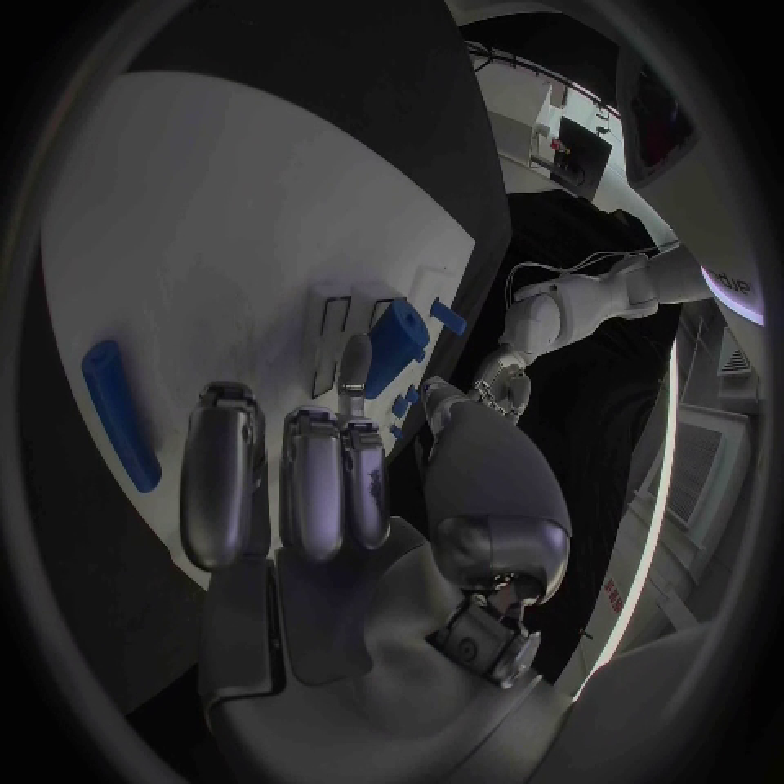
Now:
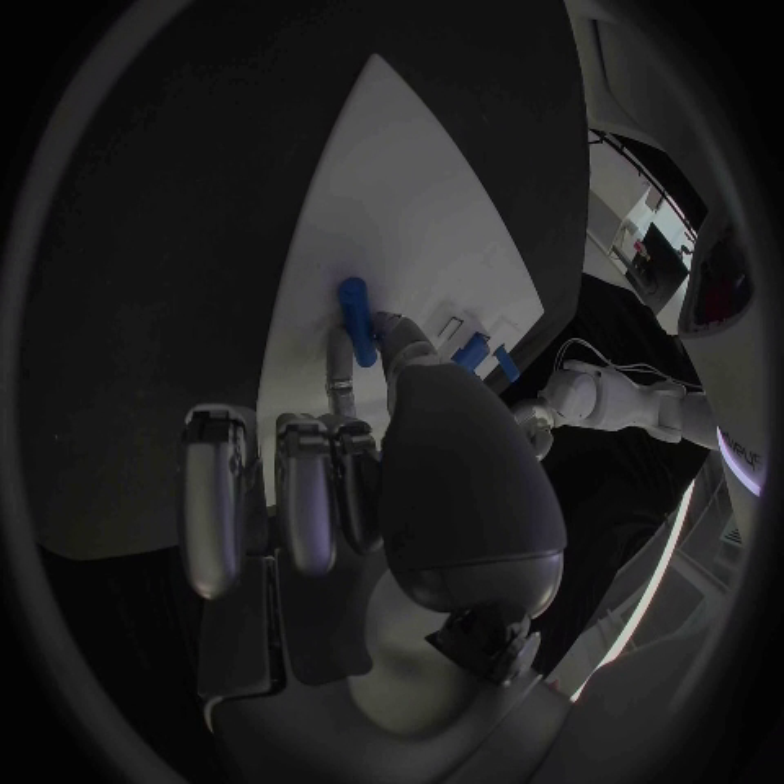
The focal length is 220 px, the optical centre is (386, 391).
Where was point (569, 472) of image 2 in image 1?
[555, 390]
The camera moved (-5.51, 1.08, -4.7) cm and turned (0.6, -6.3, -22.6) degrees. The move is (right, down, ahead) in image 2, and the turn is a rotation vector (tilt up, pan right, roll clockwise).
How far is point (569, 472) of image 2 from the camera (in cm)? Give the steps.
Match in image 1: (555, 390)
Lens distortion: too large to triangulate
Depth: about 70.9 cm
